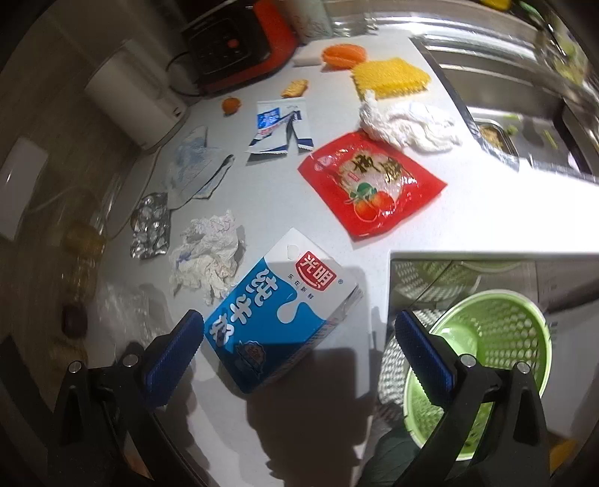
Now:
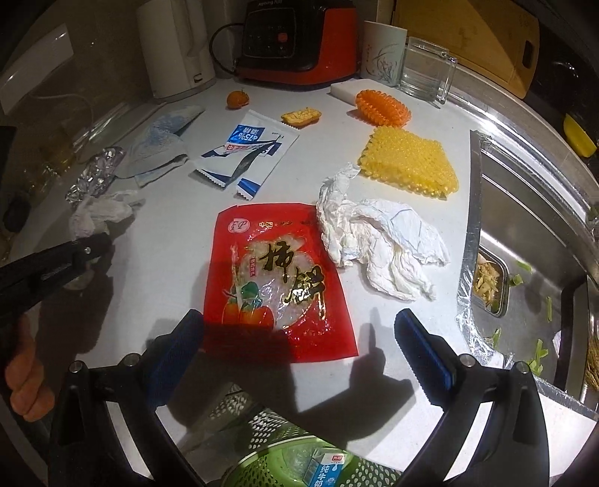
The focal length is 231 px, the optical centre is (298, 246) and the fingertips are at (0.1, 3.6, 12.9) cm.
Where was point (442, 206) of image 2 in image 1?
[428, 94]
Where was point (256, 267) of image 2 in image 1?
[356, 175]
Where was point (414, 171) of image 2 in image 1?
[399, 81]
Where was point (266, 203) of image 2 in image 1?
[329, 143]
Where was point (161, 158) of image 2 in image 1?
[210, 169]
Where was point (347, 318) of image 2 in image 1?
[426, 171]
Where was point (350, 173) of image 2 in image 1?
[372, 95]
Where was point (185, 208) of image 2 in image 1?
[267, 182]
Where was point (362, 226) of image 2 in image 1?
[397, 122]
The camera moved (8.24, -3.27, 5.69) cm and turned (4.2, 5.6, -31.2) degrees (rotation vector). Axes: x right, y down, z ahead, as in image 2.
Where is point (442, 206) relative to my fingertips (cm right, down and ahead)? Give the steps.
In image 1: (428, 94)
Lens distortion: too large to triangulate
Depth by eye ≈ 18.9 cm
Right of the camera ≈ 13.8 cm
Down from the camera ≈ -3.9 cm
From the fingertips = (right, down, depth) − fingertips = (13.8, -3.9, 18.9) − (0.1, 3.6, 12.9) = (13.7, -7.5, 6.0) cm
Between the fingers? no
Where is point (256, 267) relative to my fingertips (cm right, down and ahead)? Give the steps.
In image 1: (356, 175)
Lens distortion: small
Without the rotation = (356, 175) rotated by (-4.2, -5.6, 31.2) degrees = (356, 226)
Shift in x = 356 − 256 = 100 px
Pixels from centre = 356 − 298 = 58 px
Depth = (focal length × move right − pixels from centre × move ahead) / shift = (231 × 8.24 − 58 × 5.69) / 100 = (1903.44 − 330.02) / 100 = 1573.42 / 100 = 15.7 cm
Right of the camera = (x − centre x) × depth / focal length = (256 − 298) × 15.7 / 231 = -2.9 cm
Down from the camera = (y − centre y) × depth / focal length = (267 − 246) × 15.7 / 231 = 1.4 cm
From the fingertips = (right, down, depth) − fingertips = (-2.9, 1.4, 15.7) − (0.1, 3.6, 12.9) = (-3.0, -2.2, 2.8) cm
Between the fingers? no
